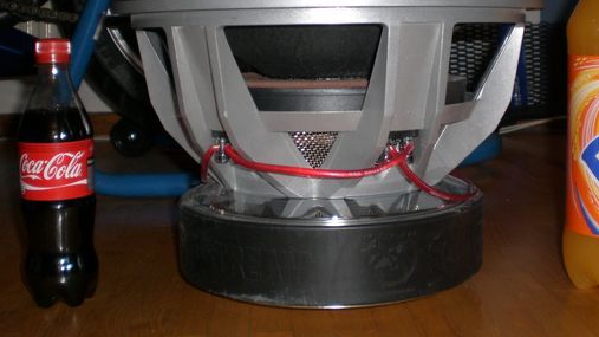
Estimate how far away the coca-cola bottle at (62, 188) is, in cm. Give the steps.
Edges: (51, 38), (62, 302)
Physical size ≈ 23.6 cm
Size in the image = √((62 − 51)² + (302 − 38)²) = 264 px
Focal length ≈ 830 px
Distance from the camera = focal length × physical size / size in the image = 830 × 23.6 / 264 = 74.2 cm
